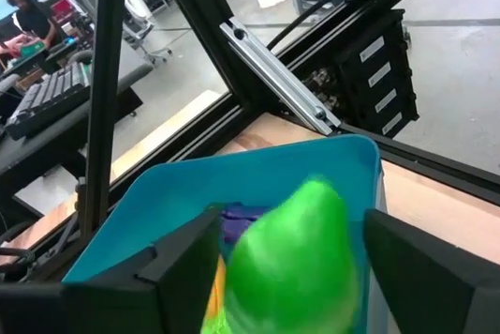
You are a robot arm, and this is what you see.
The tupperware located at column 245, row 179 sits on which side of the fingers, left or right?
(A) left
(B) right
(A)
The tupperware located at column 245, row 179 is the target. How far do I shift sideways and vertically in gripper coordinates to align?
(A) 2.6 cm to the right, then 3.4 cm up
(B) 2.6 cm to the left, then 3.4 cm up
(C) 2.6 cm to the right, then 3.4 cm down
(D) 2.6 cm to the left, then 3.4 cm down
(D)
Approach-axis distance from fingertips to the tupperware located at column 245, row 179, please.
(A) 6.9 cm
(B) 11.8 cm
(B)
